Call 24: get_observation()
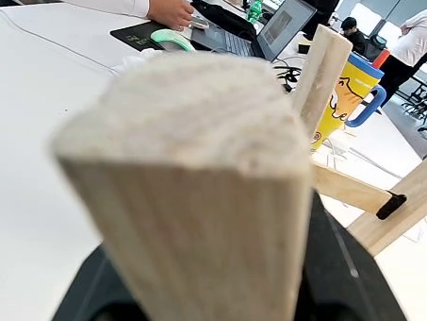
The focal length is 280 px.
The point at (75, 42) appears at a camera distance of 50.2 cm.
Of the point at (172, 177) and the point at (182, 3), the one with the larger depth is the point at (182, 3).
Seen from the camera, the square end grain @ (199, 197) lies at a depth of 4.6 cm.
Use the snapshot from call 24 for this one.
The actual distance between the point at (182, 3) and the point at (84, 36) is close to 37.7 cm.
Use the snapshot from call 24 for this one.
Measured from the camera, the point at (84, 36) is 53.2 cm away.
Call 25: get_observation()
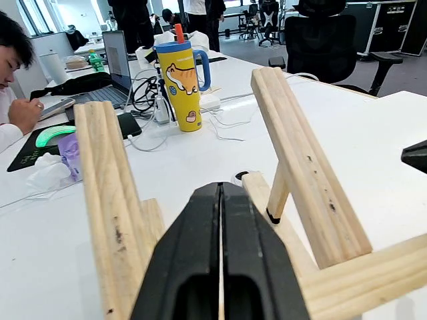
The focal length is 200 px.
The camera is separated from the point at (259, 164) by 42.4 cm.
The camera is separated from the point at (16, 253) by 31.4 cm.
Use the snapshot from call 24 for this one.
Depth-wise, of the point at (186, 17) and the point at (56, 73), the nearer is the point at (56, 73).
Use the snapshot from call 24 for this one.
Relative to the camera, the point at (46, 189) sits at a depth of 26.9 cm.
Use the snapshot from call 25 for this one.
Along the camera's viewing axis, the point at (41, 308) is 24.5 cm out.
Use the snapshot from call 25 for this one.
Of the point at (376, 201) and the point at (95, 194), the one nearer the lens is the point at (95, 194).
